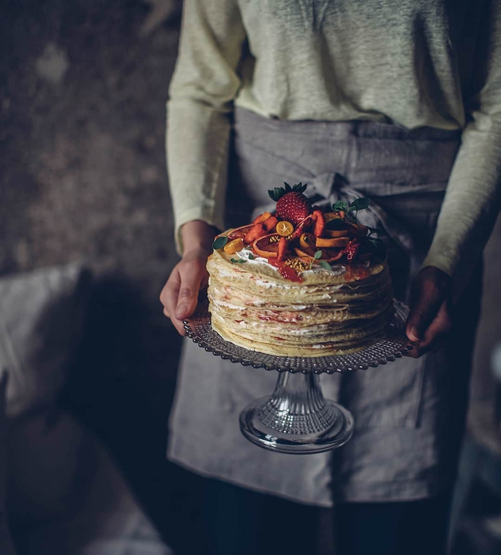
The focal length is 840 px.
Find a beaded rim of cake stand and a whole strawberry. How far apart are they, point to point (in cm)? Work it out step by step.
Beaded rim of cake stand: pixel (298, 362), depth ≈ 93.0 cm
Whole strawberry: pixel (291, 203), depth ≈ 93.6 cm
Gap in the image plane ≈ 17.8 cm
Depth gap = 93.6 - 93.0 = 0.6 cm
Straight-line distance = sqrt(gap in the image plane^2 + depth gap^2) = sqrt(17.8^2 + 0.6^2) = 17.8 cm
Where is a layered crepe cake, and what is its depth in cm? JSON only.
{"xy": [300, 282], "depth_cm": 91.6}
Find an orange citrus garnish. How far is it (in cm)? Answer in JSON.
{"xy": [332, 242], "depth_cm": 92.5}
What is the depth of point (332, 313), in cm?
93.8
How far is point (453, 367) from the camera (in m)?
1.169
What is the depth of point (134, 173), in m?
1.552
